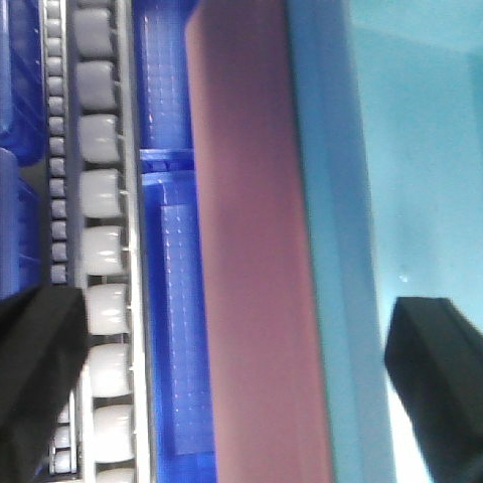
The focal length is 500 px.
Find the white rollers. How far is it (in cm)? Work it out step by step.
Position in the image: (104, 248)
Opposite edges: (79, 242), (138, 240)
Size in pixels = √((138 - 79)² + (242 - 240)²) = 59 px
Physical size ≈ 3.4 cm
Distance from the camera = focal length · physical size / size in pixels = 500 · 3.4 / 59 = 28.8 cm
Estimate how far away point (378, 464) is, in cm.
13.9
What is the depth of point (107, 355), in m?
0.286
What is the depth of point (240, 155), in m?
0.189
